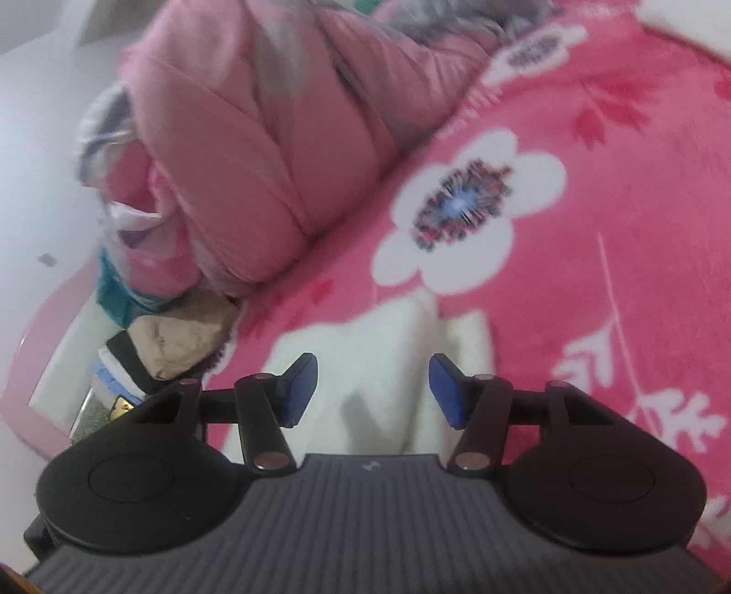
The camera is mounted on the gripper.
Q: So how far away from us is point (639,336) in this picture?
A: It's about 12.9 centimetres away.
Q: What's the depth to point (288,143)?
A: It's about 42.9 centimetres away.
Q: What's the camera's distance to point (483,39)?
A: I'd estimate 53.3 centimetres.
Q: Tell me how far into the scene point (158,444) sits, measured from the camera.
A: Around 5.4 centimetres.
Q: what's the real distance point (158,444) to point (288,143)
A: It's about 44.3 centimetres.
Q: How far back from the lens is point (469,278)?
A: I'd say 26.3 centimetres.
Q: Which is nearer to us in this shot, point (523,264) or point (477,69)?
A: Closer: point (523,264)
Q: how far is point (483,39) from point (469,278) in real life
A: That's roughly 58.1 centimetres.
